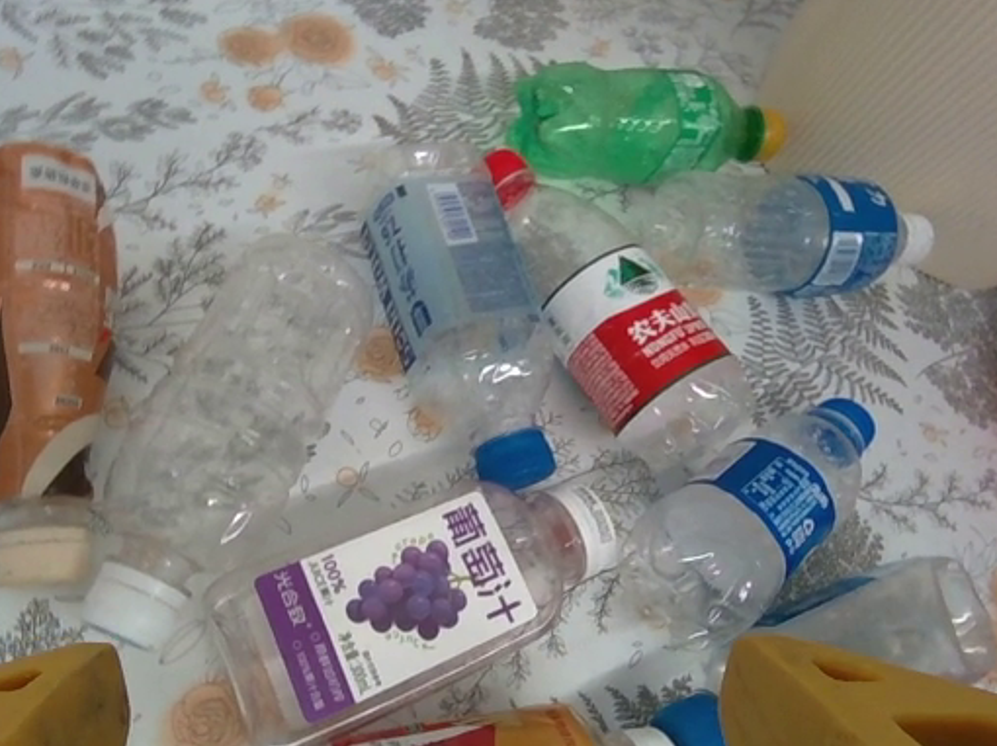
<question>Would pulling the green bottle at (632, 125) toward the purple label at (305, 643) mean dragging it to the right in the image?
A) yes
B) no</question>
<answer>B)</answer>
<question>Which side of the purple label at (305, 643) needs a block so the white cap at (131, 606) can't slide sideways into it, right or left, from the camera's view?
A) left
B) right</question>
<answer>A)</answer>
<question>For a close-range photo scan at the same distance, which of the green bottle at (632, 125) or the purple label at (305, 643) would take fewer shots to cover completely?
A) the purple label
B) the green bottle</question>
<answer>A)</answer>
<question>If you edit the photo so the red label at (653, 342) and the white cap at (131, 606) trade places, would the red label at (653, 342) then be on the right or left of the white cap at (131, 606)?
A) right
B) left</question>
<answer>B)</answer>
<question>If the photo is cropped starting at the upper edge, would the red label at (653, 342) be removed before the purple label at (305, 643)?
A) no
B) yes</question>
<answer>B)</answer>
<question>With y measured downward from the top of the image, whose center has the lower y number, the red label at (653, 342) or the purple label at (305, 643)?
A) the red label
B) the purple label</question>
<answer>A)</answer>
